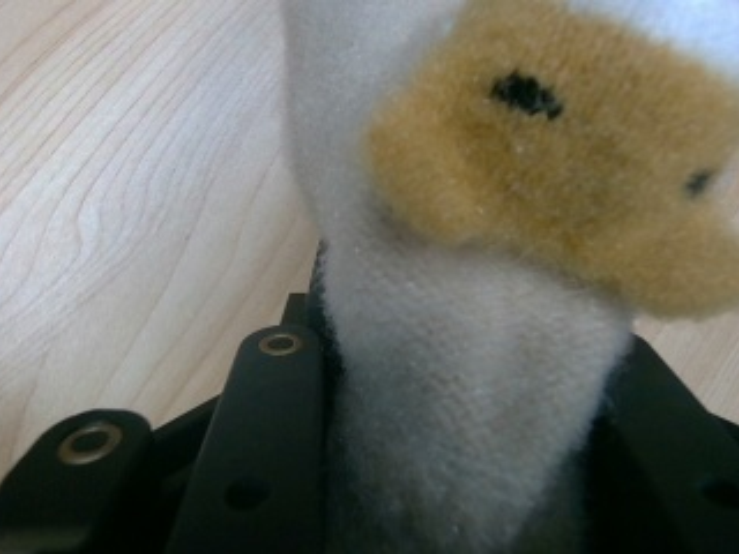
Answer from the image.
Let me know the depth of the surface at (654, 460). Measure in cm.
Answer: 5.5 cm
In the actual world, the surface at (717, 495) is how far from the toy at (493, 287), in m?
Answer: 0.033 m
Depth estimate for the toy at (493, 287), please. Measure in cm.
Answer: 5.9 cm
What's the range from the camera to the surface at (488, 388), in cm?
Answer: 6.0 cm
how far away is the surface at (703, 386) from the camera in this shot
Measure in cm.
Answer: 20.7 cm
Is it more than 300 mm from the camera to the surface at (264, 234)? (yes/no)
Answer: no
